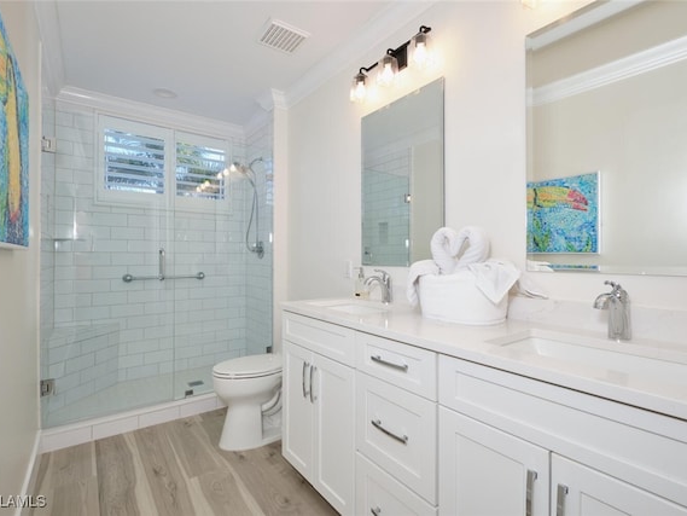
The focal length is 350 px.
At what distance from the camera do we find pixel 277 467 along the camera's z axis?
189 centimetres

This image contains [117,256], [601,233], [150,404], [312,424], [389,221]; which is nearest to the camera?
[601,233]

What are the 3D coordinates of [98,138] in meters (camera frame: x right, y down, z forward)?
(-1.96, -0.96, 2.84)

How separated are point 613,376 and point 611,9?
46.5 inches

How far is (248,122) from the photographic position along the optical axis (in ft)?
11.0

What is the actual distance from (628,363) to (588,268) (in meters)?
0.33

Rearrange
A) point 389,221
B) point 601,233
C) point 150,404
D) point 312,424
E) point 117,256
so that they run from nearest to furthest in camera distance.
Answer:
point 601,233
point 312,424
point 389,221
point 150,404
point 117,256

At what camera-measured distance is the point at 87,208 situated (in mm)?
2794

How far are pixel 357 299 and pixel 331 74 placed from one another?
1.51 metres

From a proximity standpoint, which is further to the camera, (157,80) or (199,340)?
(199,340)

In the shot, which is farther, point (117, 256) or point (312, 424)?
point (117, 256)

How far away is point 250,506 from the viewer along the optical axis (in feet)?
5.21

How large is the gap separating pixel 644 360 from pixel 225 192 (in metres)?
3.22

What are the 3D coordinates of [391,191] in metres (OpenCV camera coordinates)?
(0.27, -0.37, 1.95)

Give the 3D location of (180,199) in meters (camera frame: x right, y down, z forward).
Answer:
(-1.46, -0.52, 3.19)

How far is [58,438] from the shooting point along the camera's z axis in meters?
2.13

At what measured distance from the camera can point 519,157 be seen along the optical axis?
4.36ft

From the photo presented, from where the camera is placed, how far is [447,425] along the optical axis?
3.23 ft

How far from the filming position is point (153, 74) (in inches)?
97.2

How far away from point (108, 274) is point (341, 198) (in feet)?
6.74

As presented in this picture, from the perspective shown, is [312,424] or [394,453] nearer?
[394,453]

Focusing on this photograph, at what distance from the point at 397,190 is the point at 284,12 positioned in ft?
3.64

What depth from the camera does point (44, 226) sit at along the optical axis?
225 cm
